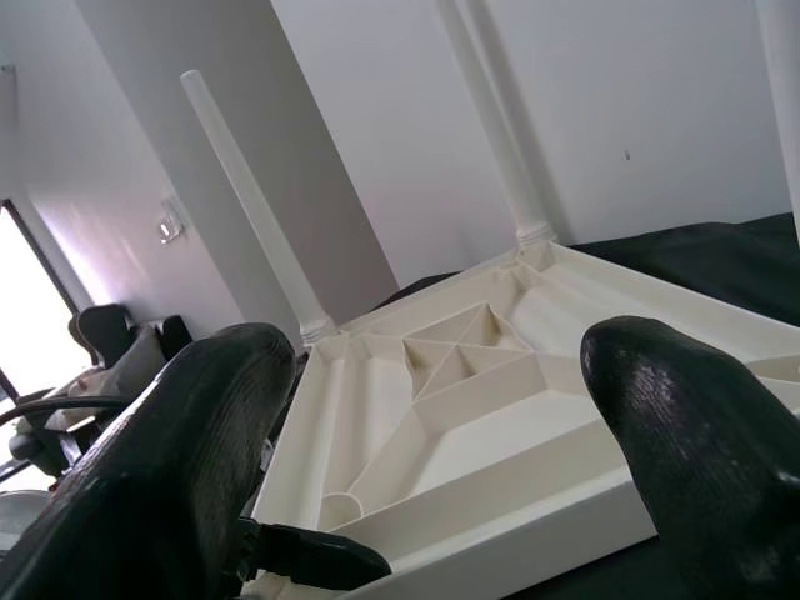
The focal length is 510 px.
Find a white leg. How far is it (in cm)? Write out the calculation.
Location: (318, 325)
Edges: (194, 70), (321, 337)
Apparent size = sqrt((321 - 194)^2 + (337 - 70)^2) = 296 px
Physical size: about 32.8 cm
Distance = focal length * physical size / apparent size = 510 * 32.8 / 296 = 56.5 cm
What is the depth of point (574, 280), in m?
0.540
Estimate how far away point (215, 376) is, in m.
0.073
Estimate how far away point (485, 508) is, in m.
0.246
